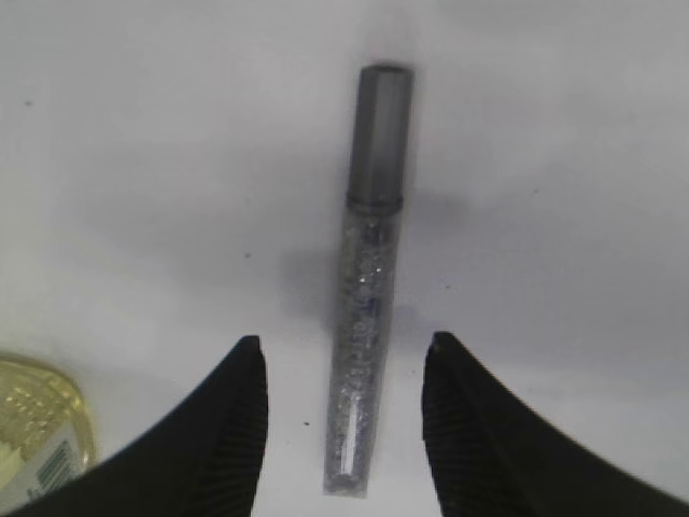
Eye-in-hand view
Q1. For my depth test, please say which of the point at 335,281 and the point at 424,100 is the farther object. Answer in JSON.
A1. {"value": "point at 335,281"}

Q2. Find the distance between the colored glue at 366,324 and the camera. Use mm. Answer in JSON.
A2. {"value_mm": 137}

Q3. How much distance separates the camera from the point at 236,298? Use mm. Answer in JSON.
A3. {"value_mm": 153}

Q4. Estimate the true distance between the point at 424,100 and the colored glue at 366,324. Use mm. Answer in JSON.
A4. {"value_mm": 57}

